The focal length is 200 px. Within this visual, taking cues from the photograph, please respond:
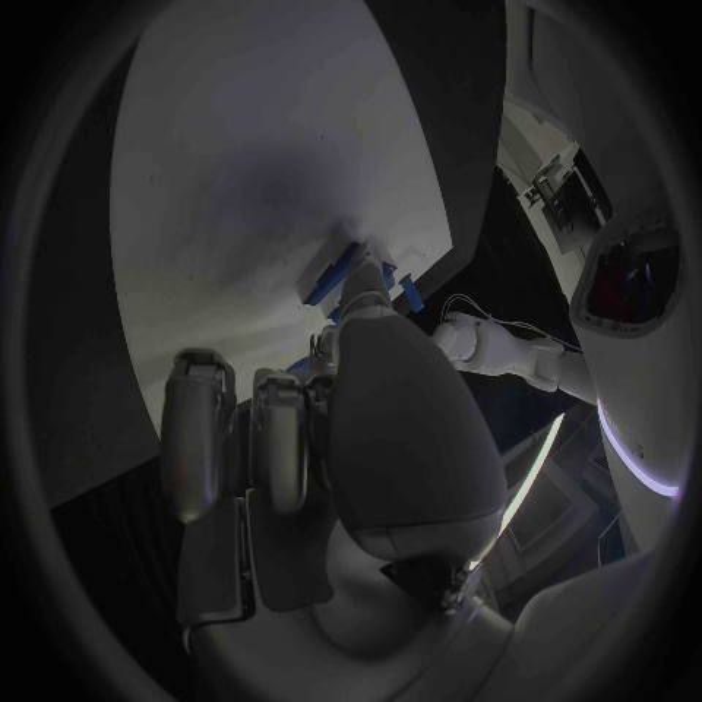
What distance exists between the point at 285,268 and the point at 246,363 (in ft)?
0.31

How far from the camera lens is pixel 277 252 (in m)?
0.11

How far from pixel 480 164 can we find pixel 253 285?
0.763ft

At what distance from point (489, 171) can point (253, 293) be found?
27.1 cm

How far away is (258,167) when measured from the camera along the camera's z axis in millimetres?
61

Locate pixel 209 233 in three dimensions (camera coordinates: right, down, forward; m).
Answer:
(-0.062, -0.042, 0.070)

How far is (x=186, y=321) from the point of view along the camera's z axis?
0.321ft

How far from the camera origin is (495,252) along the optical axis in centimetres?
105.0

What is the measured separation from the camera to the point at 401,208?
14.3 cm

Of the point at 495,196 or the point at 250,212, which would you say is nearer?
the point at 250,212

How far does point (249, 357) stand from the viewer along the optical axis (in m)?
0.17

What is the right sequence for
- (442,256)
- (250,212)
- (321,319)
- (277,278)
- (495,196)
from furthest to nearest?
(495,196)
(442,256)
(321,319)
(277,278)
(250,212)

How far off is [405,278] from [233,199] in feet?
0.80

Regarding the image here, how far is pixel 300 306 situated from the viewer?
0.18 meters

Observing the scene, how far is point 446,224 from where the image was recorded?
220mm

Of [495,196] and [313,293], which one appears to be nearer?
[313,293]

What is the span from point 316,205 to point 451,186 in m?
0.14

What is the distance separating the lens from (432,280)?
0.48 m

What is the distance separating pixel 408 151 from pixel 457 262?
498 millimetres

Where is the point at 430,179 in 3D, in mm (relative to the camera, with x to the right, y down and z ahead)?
(68, -112, 128)

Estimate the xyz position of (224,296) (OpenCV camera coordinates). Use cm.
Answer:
(-7.7, -2.7, 10.7)

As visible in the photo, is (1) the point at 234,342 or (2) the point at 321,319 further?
(2) the point at 321,319

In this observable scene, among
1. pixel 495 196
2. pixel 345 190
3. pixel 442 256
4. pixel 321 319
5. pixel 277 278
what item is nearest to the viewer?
pixel 345 190
